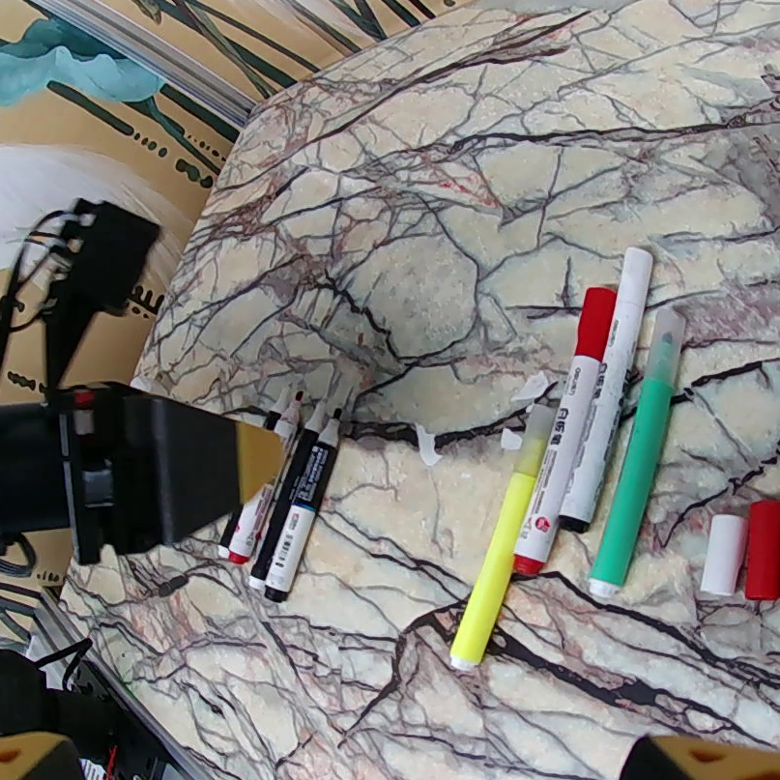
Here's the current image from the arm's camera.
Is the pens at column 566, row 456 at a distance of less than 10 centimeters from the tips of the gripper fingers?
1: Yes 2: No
2

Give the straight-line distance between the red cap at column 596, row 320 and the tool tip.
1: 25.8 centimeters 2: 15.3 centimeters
1

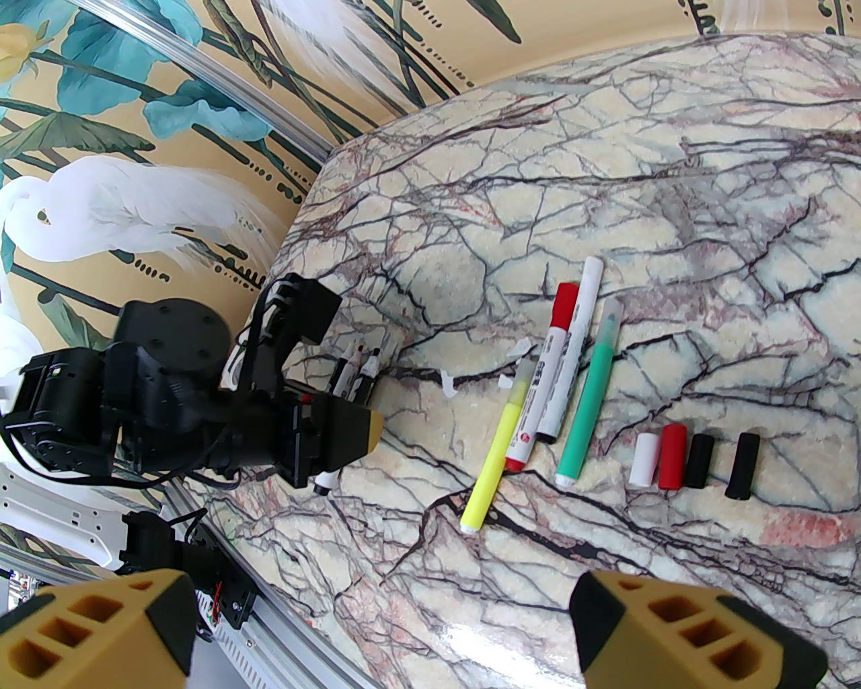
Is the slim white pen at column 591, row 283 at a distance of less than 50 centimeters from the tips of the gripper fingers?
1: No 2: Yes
2

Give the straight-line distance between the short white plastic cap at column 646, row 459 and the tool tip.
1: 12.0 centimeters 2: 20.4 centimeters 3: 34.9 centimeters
2

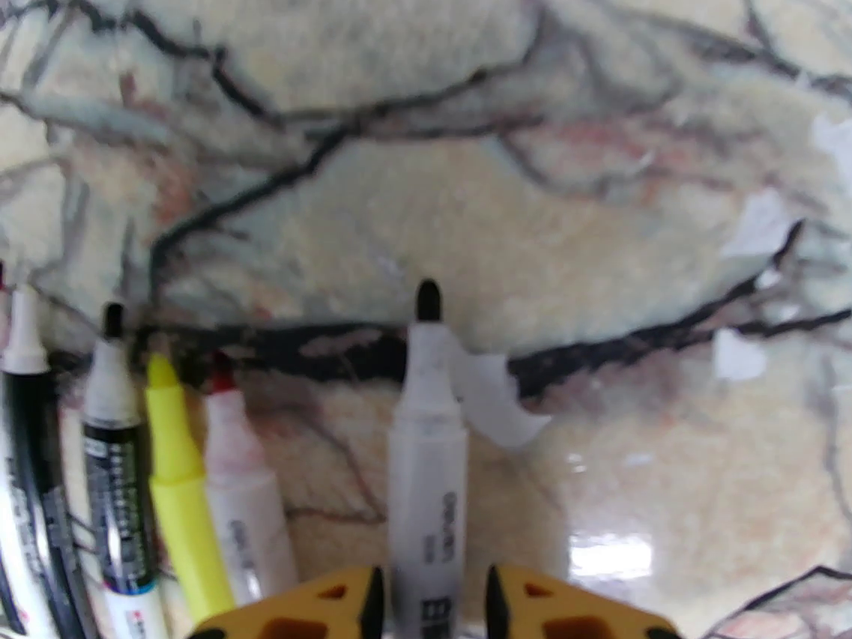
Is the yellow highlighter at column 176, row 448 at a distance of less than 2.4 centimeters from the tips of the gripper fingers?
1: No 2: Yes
1

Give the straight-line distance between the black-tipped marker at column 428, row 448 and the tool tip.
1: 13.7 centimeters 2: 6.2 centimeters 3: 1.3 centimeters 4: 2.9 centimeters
4

